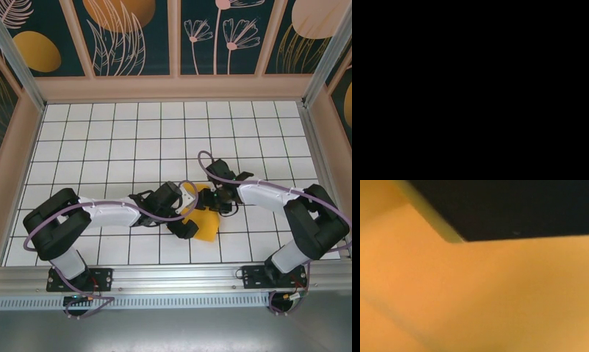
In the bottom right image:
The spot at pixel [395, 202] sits 10.8 cm from the camera.
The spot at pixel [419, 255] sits 10.9 cm from the camera.
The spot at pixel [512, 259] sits 12.6 cm from the camera.
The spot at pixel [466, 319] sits 11.4 cm from the camera.
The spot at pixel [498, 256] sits 12.4 cm from the camera.
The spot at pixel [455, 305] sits 11.3 cm from the camera.
